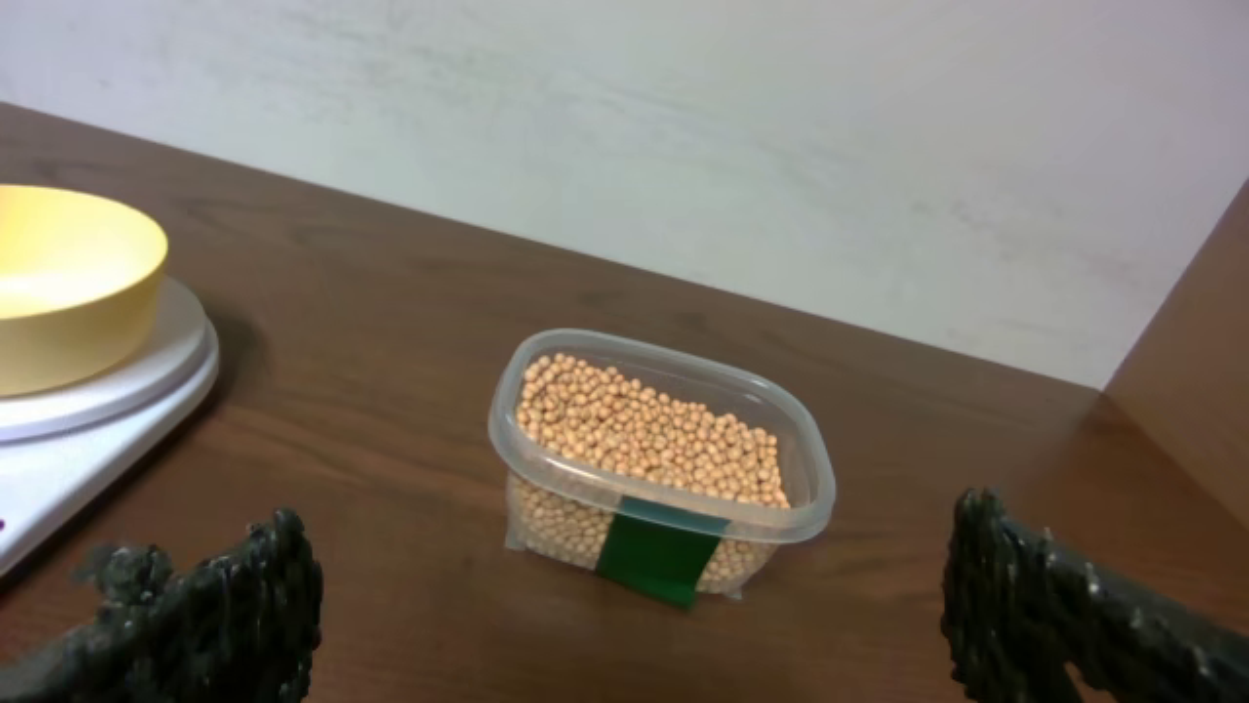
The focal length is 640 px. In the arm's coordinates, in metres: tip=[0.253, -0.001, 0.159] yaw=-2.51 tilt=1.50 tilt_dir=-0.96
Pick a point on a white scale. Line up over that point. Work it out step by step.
White scale: pixel (84, 428)
Where the gripper would land: below the picture
Error right in the picture ≈ -0.201 m
Error up in the picture ≈ 0.150 m
Picture right, in the arm's axes = (cos(yaw), sin(yaw)) = (cos(-2.51), sin(-2.51)) = (-0.807, -0.590)
Picture up, in the arm's axes = (-sin(yaw), cos(yaw)) = (0.590, -0.807)
Move = error right × picture right + error up × picture up = -0.201 × (-0.807, -0.590) + 0.150 × (0.590, -0.807) = (0.251, -0.002) m
Goal = tip + move = (0.253, -0.001) + (0.251, -0.002) = (0.504, -0.003) m
Distance to move = √(0.251² + (-0.002)²) = 0.251 m
Lined up before the move (within 0.02 m)? 0.251 ≥ 0.02, so no
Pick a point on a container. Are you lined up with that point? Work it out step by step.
Container: pixel (553, 481)
Where the gripper would land: below the picture
Error right in the picture ≈ -0.004 m
Error up in the picture ≈ 0.129 m
Picture right, in the arm's axes = (cos(yaw), sin(yaw)) = (cos(-2.51), sin(-2.51)) = (-0.807, -0.590)
Picture up, in the arm's axes = (-sin(yaw), cos(yaw)) = (0.590, -0.807)
Move = error right × picture right + error up × picture up = -0.004 × (-0.807, -0.590) + 0.129 × (0.590, -0.807) = (0.079, -0.102) m
Goal = tip + move = (0.253, -0.001) + (0.079, -0.102) = (0.332, -0.103) m
Distance to move = √(0.079² + (-0.102)²) = 0.129 m
Lined up (within 0.02 m)? 0.129 ≥ 0.02, so no
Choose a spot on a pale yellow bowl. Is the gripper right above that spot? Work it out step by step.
Pale yellow bowl: pixel (84, 247)
Where the gripper would land: below the picture
Error right in the picture ≈ -0.245 m
Error up in the picture ≈ 0.222 m
Picture right, in the arm's axes = (cos(yaw), sin(yaw)) = (cos(-2.51), sin(-2.51)) = (-0.807, -0.590)
Picture up, in the arm's axes = (-sin(yaw), cos(yaw)) = (0.590, -0.807)
Move = error right × picture right + error up × picture up = -0.245 × (-0.807, -0.590) + 0.222 × (0.590, -0.807) = (0.329, -0.035) m
Goal = tip + move = (0.253, -0.001) + (0.329, -0.035) = (0.582, -0.036) m
Distance to move = √(0.329² + (-0.035)²) = 0.331 m
Lined up (within 0.02 m)? 0.331 ≥ 0.02, so no
